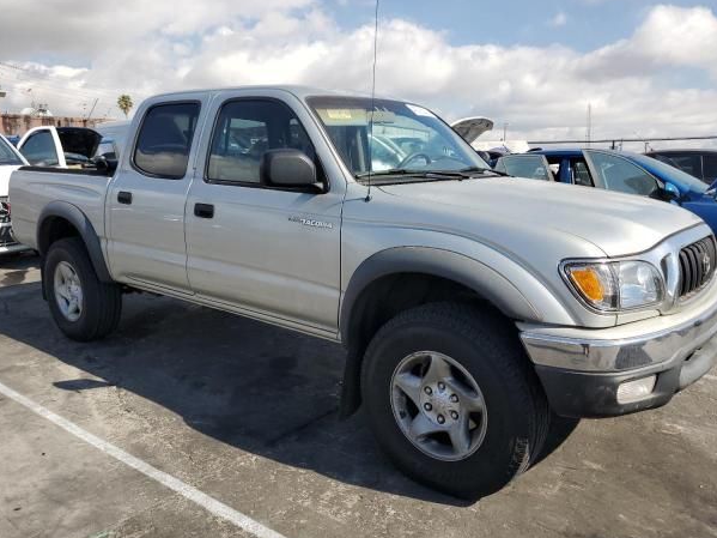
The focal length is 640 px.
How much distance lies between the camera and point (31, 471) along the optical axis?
3261 mm

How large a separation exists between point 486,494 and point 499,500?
10 centimetres

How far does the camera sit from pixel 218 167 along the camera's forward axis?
4012 millimetres

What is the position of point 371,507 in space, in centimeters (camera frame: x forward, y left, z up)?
(293, -6, -109)

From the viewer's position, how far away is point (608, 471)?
10.7 ft

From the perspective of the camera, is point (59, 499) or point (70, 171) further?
point (70, 171)

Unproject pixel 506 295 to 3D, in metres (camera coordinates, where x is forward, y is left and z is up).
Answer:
(2.65, -0.62, -0.11)

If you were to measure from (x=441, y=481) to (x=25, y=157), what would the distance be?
31.0 ft

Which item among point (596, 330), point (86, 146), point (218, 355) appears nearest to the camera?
point (596, 330)

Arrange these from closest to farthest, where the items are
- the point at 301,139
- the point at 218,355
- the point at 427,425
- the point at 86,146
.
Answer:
the point at 427,425
the point at 301,139
the point at 218,355
the point at 86,146

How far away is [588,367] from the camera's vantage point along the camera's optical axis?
99.9 inches

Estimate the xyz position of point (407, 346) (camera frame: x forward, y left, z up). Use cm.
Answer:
(299, -23, -36)

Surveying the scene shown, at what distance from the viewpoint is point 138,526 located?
2793mm

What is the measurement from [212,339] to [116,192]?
150cm

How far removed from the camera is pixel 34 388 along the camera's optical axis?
4352 millimetres

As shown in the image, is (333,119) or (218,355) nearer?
(333,119)

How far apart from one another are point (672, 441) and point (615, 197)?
1.40m

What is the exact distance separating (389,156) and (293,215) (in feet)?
2.17

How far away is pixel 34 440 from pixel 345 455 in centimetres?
177

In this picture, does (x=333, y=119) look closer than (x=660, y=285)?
No

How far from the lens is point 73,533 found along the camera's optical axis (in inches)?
108

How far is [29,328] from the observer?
575 centimetres

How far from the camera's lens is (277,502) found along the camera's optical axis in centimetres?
297
